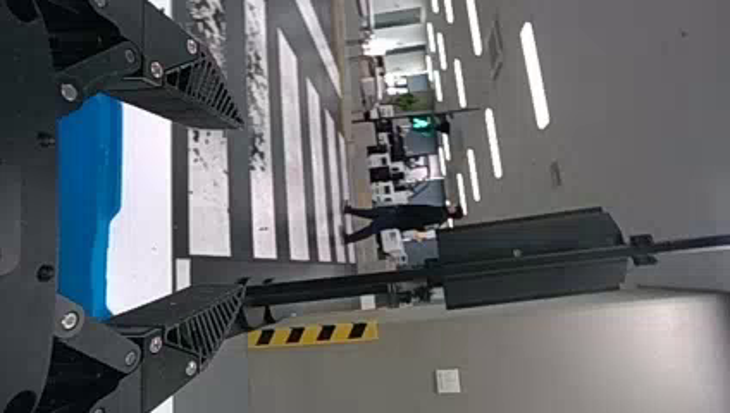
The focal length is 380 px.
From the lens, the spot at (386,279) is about 146.0 centimeters away.
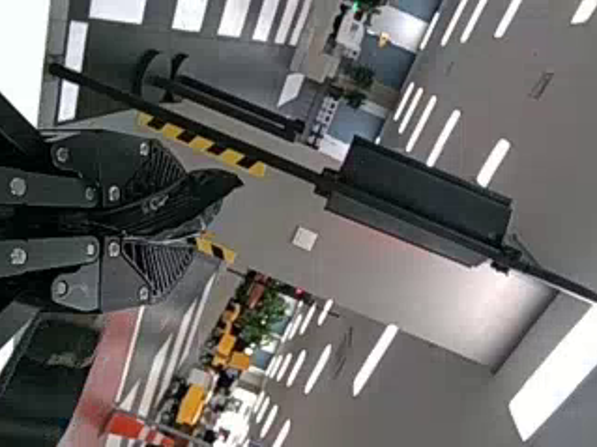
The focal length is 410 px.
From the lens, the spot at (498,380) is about 254.6 centimeters away.
